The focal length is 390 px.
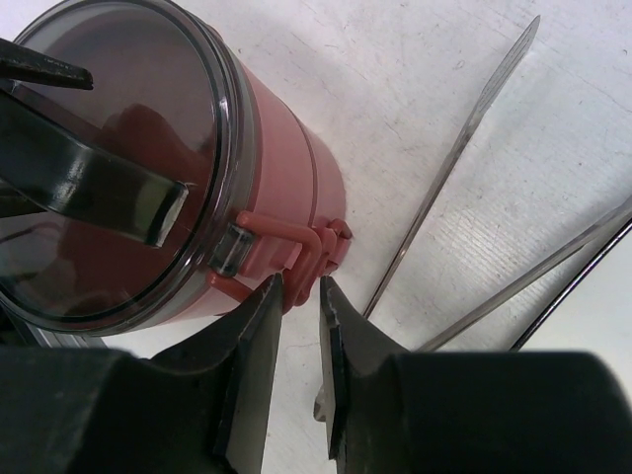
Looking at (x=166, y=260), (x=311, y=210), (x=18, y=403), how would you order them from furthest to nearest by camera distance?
(x=311, y=210)
(x=166, y=260)
(x=18, y=403)

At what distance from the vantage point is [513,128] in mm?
243

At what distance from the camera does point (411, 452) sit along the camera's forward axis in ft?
0.12

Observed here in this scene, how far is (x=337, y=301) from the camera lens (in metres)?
0.12

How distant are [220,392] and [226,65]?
0.12 m

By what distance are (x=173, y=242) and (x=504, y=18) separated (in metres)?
0.25

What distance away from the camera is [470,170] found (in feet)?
0.82

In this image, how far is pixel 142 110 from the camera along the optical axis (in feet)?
0.47

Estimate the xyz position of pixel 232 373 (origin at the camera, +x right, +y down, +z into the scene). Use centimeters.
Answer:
(-1.7, 2.6, 7.8)

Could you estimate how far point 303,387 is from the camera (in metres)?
0.28

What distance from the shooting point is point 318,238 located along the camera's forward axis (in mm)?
152

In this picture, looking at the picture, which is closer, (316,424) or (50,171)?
(50,171)

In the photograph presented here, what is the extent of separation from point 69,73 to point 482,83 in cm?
23.2

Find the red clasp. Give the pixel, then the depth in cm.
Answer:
(314, 247), 15.1 cm

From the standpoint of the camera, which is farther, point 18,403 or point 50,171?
point 50,171

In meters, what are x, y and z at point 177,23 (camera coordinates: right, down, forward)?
(-0.051, -0.080, 0.140)

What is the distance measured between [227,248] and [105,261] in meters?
0.05

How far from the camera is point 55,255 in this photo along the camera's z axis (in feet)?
0.51
